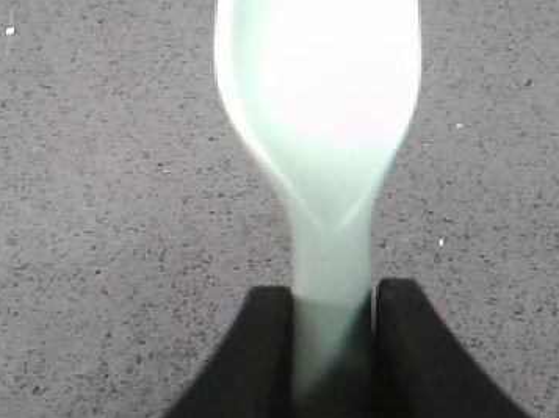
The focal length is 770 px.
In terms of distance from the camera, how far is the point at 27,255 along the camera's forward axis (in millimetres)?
417

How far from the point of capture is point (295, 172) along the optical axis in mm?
118

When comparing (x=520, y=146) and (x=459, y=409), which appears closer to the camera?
(x=459, y=409)

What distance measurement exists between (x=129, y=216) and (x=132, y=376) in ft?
0.271

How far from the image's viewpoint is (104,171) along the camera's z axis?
0.432 metres

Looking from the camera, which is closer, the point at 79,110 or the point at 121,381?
the point at 121,381

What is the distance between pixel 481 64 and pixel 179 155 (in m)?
0.189

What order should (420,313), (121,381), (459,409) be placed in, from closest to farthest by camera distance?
(459,409)
(420,313)
(121,381)

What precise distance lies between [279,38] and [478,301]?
0.327m

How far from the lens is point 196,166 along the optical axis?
1.426 ft

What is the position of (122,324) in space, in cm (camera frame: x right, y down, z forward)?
(-7.9, 5.8, 40.7)

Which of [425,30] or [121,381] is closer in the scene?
[121,381]

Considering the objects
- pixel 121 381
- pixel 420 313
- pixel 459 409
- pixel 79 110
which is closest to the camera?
pixel 459 409

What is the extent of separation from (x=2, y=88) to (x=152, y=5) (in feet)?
0.322

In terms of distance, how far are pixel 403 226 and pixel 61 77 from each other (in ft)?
0.694

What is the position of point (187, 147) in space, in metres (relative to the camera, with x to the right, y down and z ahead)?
(-0.052, -0.034, 0.438)

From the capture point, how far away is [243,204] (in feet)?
1.405

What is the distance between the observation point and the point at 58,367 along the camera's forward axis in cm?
40.0

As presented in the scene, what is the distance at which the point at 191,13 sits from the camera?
46.5cm

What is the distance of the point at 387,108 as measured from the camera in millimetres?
121

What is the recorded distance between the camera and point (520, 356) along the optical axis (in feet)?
1.336

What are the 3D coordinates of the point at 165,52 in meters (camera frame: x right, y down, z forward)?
(-0.067, -0.092, 0.457)

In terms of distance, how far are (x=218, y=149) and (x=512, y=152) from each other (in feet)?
0.556
